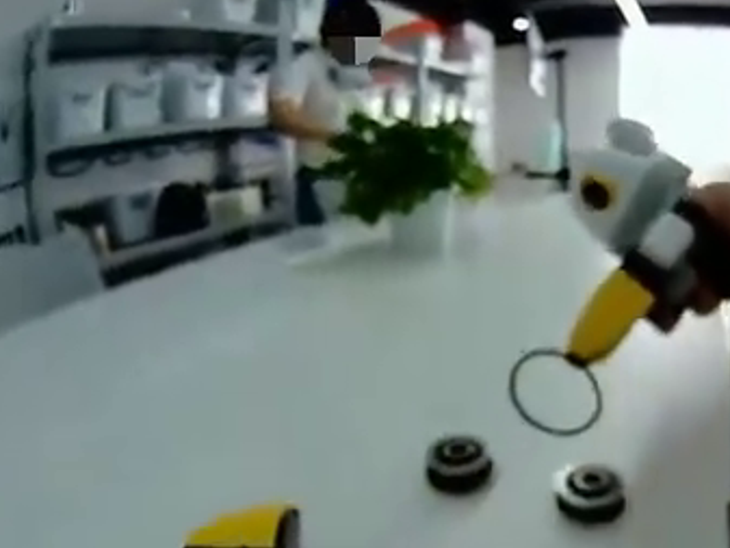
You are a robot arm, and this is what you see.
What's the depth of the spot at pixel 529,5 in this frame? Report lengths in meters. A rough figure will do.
4.1

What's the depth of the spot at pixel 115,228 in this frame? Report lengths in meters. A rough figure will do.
2.1

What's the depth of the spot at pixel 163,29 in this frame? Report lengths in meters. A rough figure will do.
1.9

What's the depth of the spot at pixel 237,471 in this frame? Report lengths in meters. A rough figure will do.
0.3

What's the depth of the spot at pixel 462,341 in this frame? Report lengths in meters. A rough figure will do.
0.5

